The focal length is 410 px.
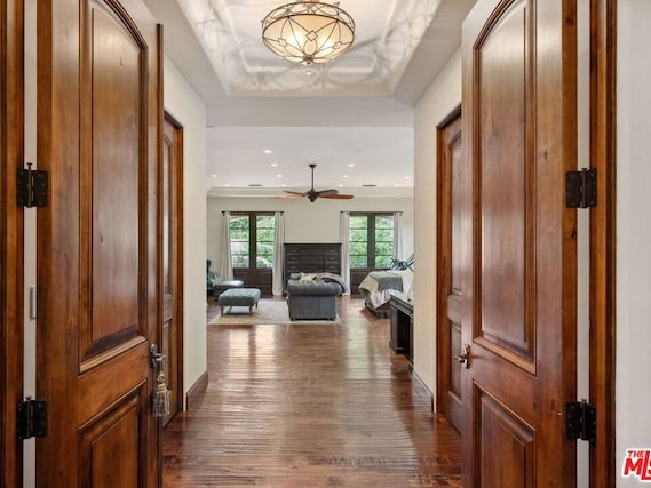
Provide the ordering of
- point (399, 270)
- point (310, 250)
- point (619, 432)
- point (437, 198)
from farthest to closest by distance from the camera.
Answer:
1. point (310, 250)
2. point (399, 270)
3. point (437, 198)
4. point (619, 432)

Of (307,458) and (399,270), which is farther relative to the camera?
(399,270)

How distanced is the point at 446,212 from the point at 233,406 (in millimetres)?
2293

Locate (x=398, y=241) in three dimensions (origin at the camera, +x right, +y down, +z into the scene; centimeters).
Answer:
(204, -6, 1144)

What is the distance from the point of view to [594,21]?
3.41 ft

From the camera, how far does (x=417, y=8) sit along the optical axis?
2.48 metres

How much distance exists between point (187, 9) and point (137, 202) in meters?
1.40

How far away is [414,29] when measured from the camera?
2602mm

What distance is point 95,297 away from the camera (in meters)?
1.19

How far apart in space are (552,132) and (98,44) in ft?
4.38

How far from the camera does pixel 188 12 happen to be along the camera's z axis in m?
2.25

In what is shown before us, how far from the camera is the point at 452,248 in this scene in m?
3.08

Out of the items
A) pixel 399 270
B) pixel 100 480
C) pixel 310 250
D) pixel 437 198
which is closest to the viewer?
pixel 100 480

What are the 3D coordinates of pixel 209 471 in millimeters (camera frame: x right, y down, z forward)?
(-676, 1330, 2342)

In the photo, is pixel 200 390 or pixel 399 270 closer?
pixel 200 390

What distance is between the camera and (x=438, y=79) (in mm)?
3062

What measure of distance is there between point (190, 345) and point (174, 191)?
1252mm

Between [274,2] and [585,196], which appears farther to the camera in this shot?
[274,2]

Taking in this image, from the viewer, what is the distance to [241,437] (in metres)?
2.76

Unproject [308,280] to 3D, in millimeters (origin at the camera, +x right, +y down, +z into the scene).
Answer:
(-353, 741, 8180)

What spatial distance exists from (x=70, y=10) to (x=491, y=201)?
1422 millimetres

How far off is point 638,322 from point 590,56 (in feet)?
2.21

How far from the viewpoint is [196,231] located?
3400mm
